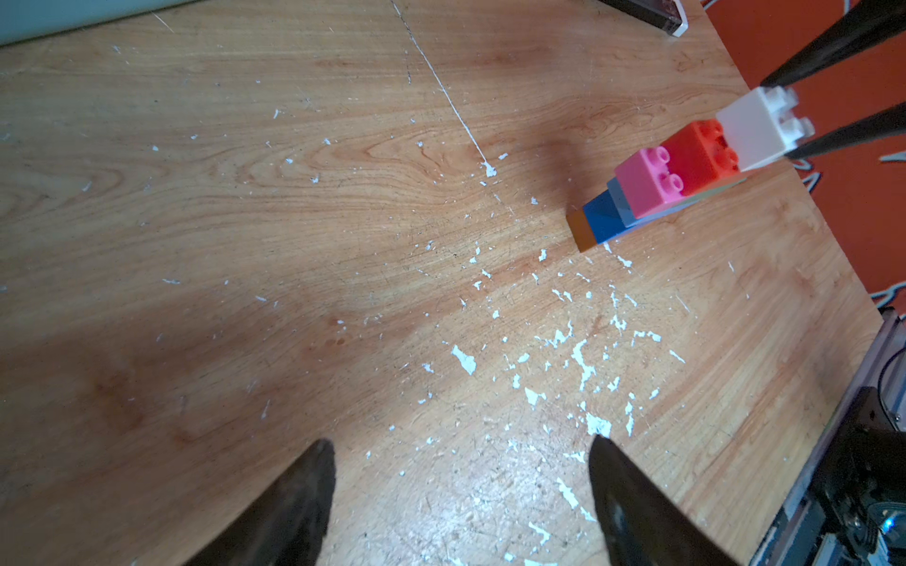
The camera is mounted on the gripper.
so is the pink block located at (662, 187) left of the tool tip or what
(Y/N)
N
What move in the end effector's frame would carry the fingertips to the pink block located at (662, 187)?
right: 114 mm, up: 48 mm, forward: 117 mm
